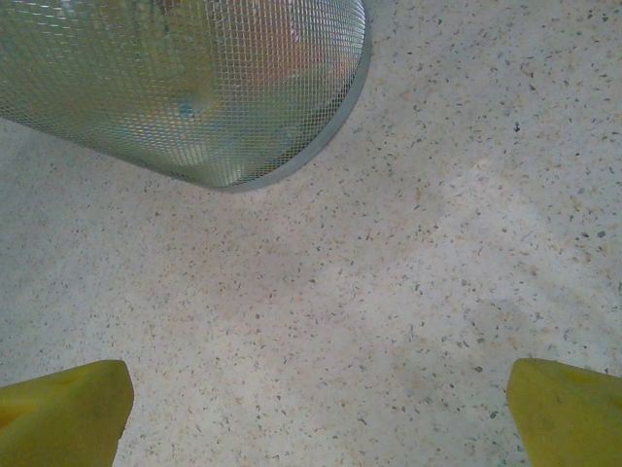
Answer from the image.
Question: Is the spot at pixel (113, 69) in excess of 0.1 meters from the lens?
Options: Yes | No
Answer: Yes

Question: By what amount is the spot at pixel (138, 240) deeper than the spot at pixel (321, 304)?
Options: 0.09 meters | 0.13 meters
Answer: 0.09 meters

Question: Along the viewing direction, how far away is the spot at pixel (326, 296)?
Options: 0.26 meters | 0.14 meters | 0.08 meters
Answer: 0.26 meters

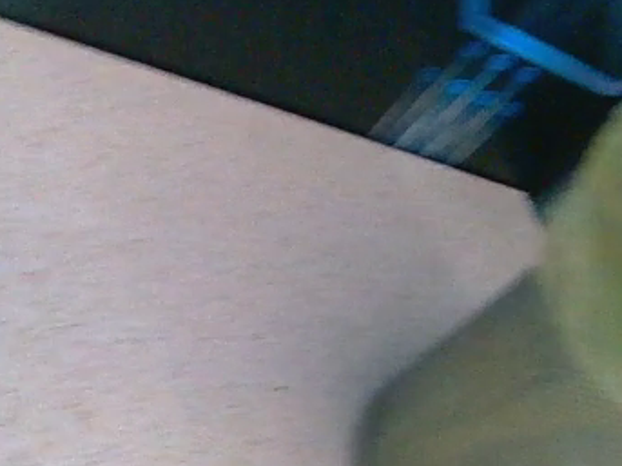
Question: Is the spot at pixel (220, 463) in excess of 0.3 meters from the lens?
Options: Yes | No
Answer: Yes

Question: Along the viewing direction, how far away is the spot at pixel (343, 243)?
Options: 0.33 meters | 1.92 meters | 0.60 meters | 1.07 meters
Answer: 0.60 meters

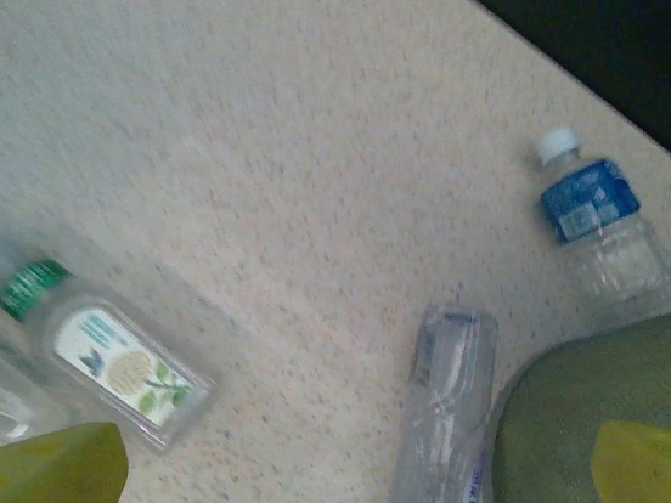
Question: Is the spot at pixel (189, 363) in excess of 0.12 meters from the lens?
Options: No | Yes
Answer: Yes

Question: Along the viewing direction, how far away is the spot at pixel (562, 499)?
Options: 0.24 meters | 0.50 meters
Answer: 0.24 meters

